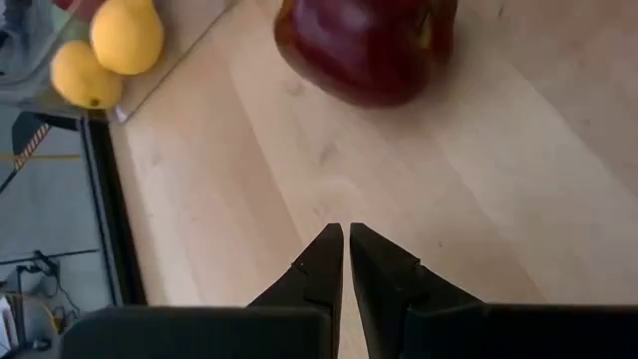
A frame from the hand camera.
closer to camera: the surface at <197, 167> or the surface at <529, 183>?
Answer:
surface at <529, 183>
closer to camera: the surface at <167, 261> or the surface at <596, 32>?
Answer:
surface at <596, 32>
closer to camera: the surface at <140, 186> or the surface at <274, 291>?
Answer:
surface at <274, 291>
From where this photo was taken, how far away is the surface at <315, 72>, in millimetres?
Answer:
142
